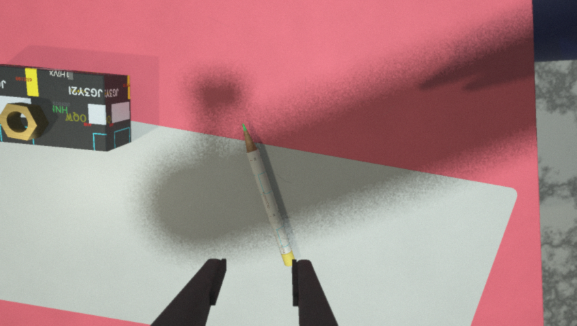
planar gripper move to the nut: Left: 19.9 centimetres / up: 4.3 centimetres
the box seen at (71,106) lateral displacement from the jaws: Left: 15.7 centimetres
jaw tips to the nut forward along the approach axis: 13.9 centimetres
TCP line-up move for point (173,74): Left: 8.8 centimetres / up: 8.2 centimetres
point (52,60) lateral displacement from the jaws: Left: 19.4 centimetres
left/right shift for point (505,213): Right: 21.9 centimetres
